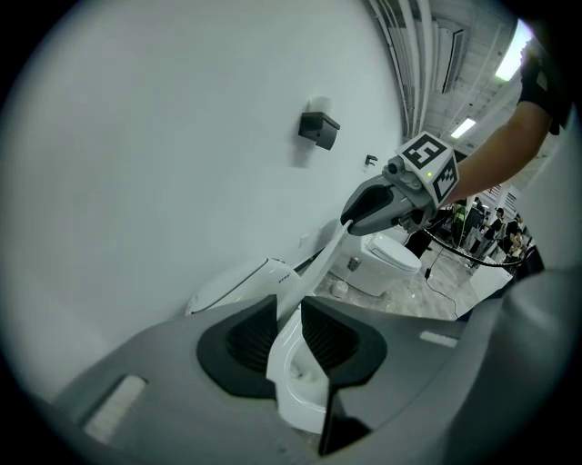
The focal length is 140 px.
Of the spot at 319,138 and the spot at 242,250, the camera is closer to the spot at 319,138.
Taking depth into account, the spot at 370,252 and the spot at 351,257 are 20.2 cm apart.
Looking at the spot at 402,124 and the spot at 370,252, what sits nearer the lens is the spot at 370,252.
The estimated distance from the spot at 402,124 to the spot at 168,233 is 494.8 cm.
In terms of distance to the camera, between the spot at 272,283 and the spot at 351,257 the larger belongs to the spot at 351,257.
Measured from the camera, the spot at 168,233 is 35.6 cm away.
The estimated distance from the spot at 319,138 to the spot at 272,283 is 61.1 cm.
